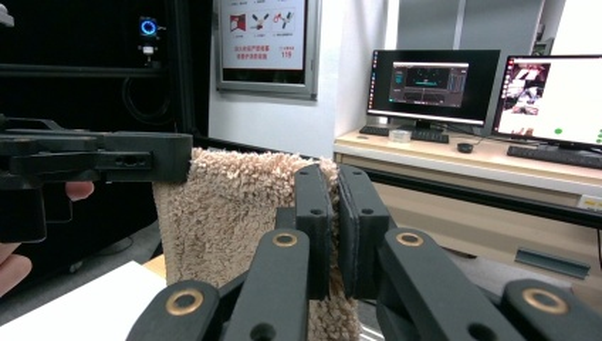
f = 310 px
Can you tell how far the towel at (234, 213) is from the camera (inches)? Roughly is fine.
around 6 in
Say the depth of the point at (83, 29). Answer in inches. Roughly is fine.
around 48 in
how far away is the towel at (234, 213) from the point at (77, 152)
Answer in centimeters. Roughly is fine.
around 8 cm
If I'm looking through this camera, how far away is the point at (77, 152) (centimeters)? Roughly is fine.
around 14 cm
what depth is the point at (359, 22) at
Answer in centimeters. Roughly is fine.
around 148 cm
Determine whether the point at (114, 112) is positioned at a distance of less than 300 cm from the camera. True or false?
true
